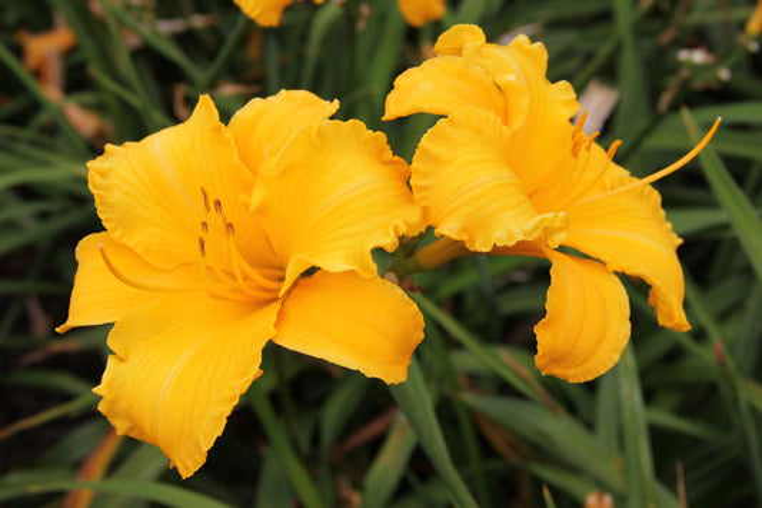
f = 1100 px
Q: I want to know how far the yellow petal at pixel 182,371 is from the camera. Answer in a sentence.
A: I'd estimate 37.1 cm.
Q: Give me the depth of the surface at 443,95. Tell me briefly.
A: Maybe 38.2 cm.
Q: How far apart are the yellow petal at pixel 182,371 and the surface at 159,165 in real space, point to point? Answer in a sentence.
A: I'd say 8.1 cm.
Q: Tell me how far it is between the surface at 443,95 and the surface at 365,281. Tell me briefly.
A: Approximately 7.0 cm.
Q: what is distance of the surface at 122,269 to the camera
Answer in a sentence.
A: The surface at 122,269 sits about 40.3 cm away.
